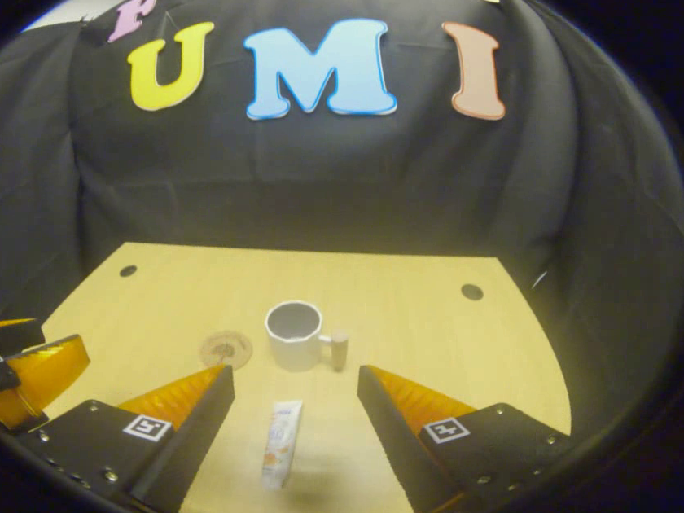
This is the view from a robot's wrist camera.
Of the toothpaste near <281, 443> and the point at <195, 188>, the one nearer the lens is the toothpaste near <281, 443>.
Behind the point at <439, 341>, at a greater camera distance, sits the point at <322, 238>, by 0.276m.
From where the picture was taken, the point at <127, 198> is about 0.677m away.
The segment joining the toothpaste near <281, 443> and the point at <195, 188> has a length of 0.711m.
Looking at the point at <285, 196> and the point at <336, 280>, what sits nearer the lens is the point at <336, 280>.
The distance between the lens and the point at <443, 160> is 0.553m.
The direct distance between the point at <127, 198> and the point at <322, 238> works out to 0.691m.
